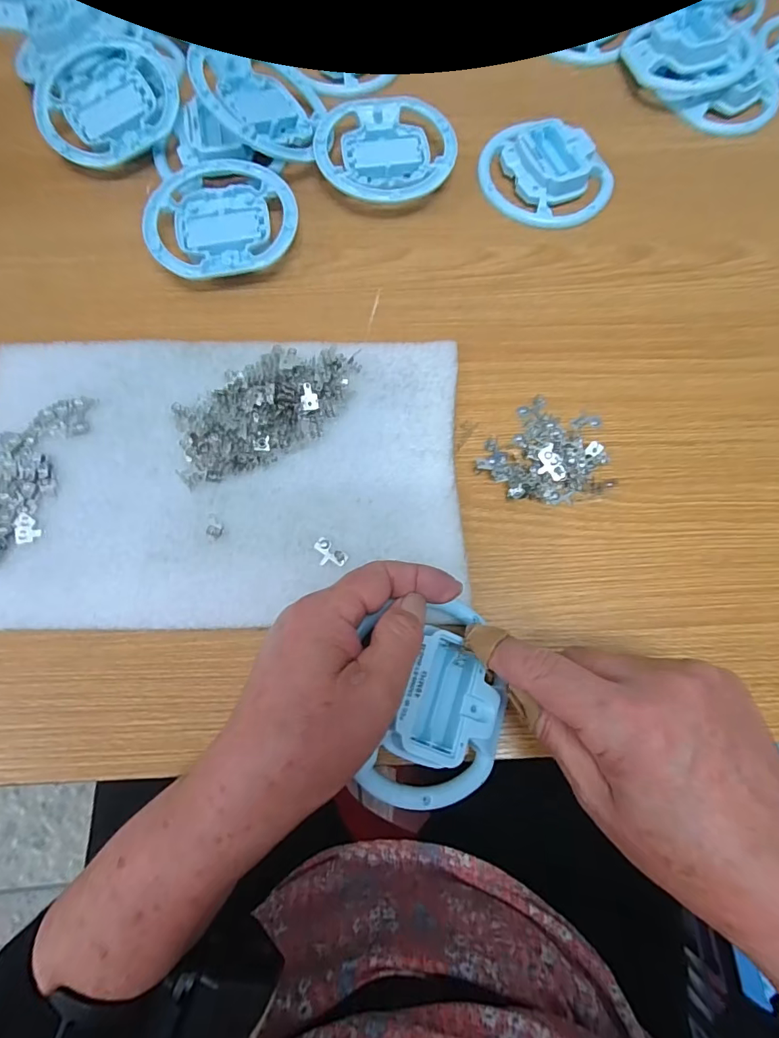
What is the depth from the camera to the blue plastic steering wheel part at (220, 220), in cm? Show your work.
Edge pixels: (141, 220), (298, 220)
Physical span across the line of sight ≈ 11.3 cm
Apparent span = 298 - 141 = 157 px
Focal length ≈ 470 px
Distance = focal length * physical span / apparent span = 470 * 11.3 / 157 = 33.8 cm
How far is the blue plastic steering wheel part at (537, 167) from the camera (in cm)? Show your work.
Edge pixels: (477, 175), (613, 175)
Physical span across the line of sight ≈ 10.4 cm
Apparent span = 613 - 477 = 136 px
Distance = focal length * physical span / apparent span = 470 * 10.4 / 136 = 35.9 cm
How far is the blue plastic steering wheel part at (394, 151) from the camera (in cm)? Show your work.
Edge pixels: (312, 150), (458, 150)
Physical span across the line of sight ≈ 11.2 cm
Apparent span = 458 - 312 = 146 px
Distance = focal length * physical span / apparent span = 470 * 11.2 / 146 = 36.1 cm
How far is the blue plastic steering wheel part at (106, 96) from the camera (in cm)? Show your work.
Edge pixels: (32, 104), (180, 104)
Physical span across the line of sight ≈ 11.1 cm
Apparent span = 180 - 32 = 148 px
Distance = focal length * physical span / apparent span = 470 * 11.1 / 148 = 35.2 cm
